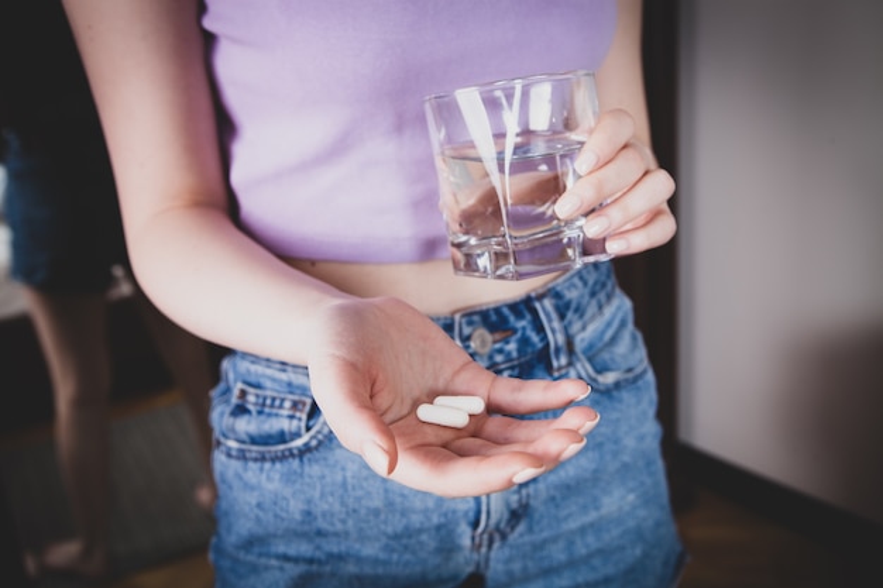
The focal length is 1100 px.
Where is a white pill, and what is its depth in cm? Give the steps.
Location: (443, 416)
Opposite edges: (418, 411), (469, 420)
Size in the image = sqrt((469 - 418)^2 + (420 - 411)^2) = 52 px
Actual size: about 2.3 cm
Depth = focal length * actual size / size in the image = 1100 * 2.3 / 52 = 48.7 cm
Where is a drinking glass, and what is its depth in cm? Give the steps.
Location: (512, 172)
Opposite edges: (509, 278), (516, 79)
Size in the image = sqrt((516 - 509)^2 + (278 - 79)^2) = 199 px
Actual size: about 9.5 cm
Depth = focal length * actual size / size in the image = 1100 * 9.5 / 199 = 52.5 cm
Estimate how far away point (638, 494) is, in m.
0.619
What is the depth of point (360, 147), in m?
0.563
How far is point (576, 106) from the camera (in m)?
0.526
